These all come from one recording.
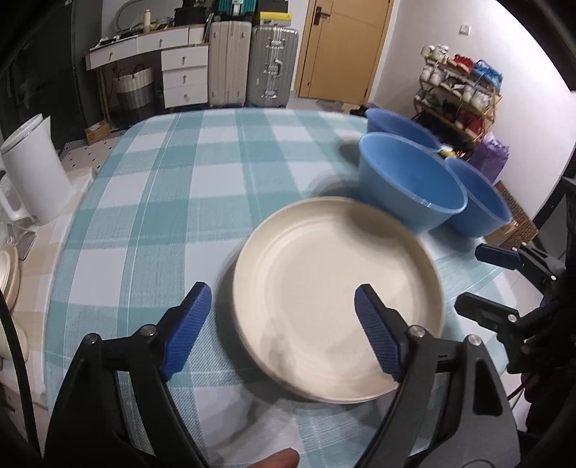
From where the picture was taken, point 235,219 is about 11.6 in away.
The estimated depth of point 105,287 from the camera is 7.6 in.
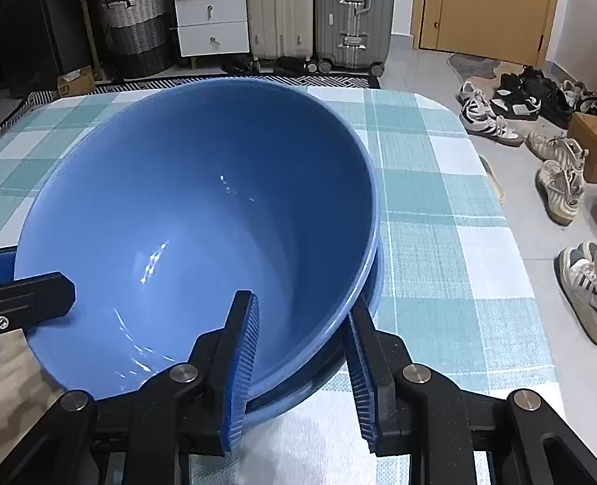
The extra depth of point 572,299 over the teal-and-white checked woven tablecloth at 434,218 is 18.3 in.
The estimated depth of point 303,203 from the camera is 7.3 in.
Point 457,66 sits 77.7 in from the camera.
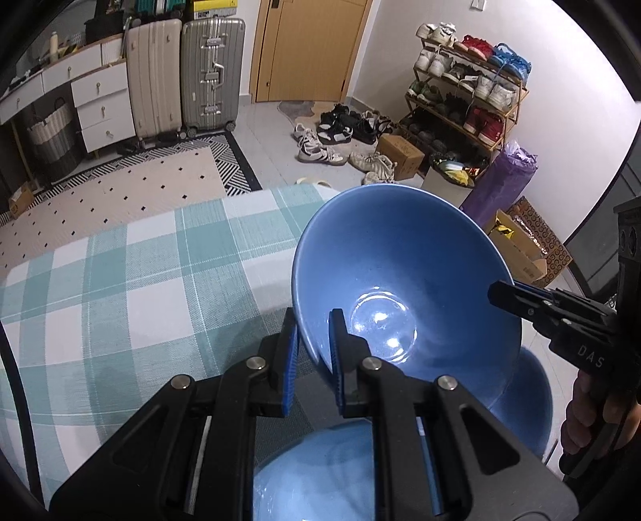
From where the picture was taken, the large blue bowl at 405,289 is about 8.4 in away.
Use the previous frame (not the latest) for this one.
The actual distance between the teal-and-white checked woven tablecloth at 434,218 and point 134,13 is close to 79.5 in.
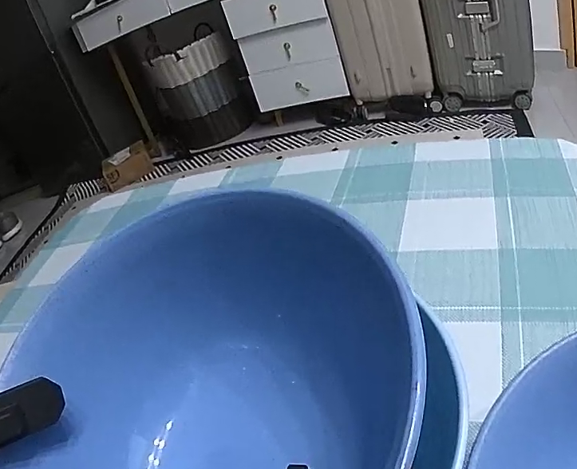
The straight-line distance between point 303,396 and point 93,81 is 96.2 in.
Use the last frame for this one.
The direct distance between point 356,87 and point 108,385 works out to 72.7 in.
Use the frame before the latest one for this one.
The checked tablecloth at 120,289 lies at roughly 9.9 in from the camera.
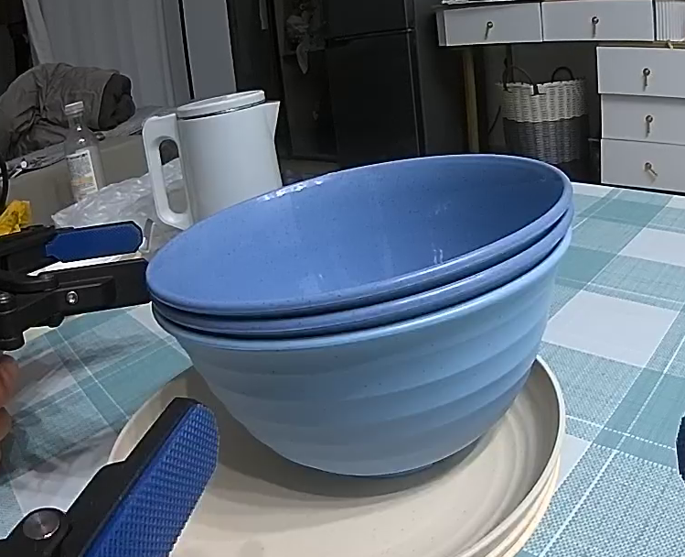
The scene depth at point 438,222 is 12.3 in.
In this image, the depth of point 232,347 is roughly 6.9 in.
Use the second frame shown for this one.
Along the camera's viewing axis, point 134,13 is 62.4 in out.
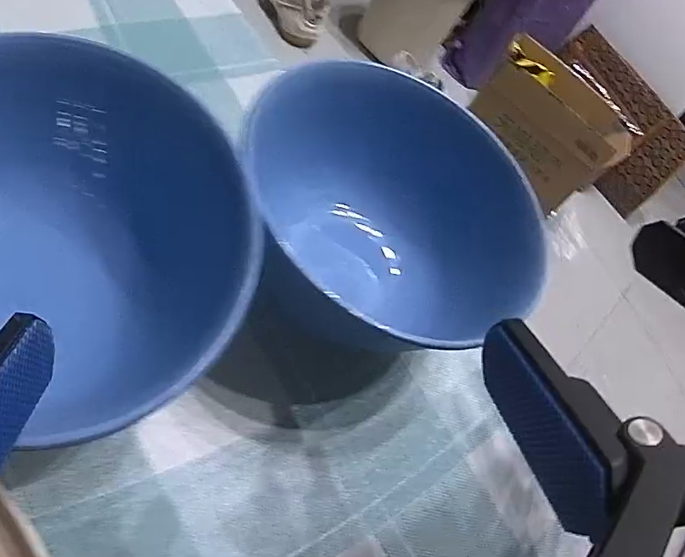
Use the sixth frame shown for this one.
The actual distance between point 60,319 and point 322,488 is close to 6.6 in.
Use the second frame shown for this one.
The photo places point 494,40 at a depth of 84.2 in.
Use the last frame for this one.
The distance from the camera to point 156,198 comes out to 9.9 in.
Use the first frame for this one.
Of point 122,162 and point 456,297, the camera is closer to point 456,297.
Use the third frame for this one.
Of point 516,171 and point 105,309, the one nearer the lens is point 105,309.
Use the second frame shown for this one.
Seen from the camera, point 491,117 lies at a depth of 53.1 in.
